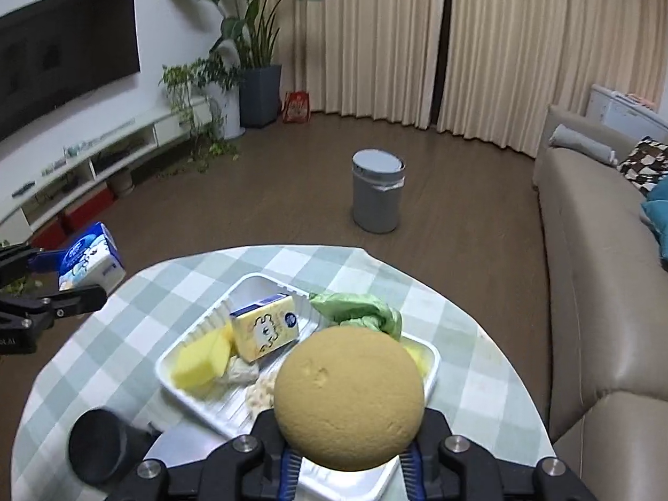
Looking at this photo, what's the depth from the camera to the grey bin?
112.8 centimeters.

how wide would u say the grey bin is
18.9 centimeters.

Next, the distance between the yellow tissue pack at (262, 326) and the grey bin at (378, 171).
95.1 centimeters.

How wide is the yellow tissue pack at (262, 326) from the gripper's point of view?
7.7 centimeters.

